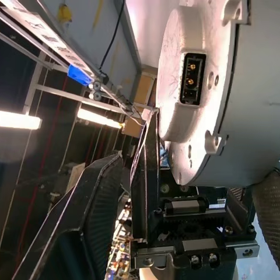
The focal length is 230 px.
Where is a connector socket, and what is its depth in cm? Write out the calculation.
Location: (194, 76)
Opposite edges: (189, 104), (195, 54)
Apparent size = √((195 − 189)² + (104 − 54)²) = 50 px
True size ≈ 1.6 cm
Distance = focal length × true size / apparent size = 230 × 1.6 / 50 = 7.4 cm
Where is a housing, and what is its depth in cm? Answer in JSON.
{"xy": [276, 87], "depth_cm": 6.2}
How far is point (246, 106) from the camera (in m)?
0.063
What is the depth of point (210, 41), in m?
0.070
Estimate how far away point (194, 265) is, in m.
0.107
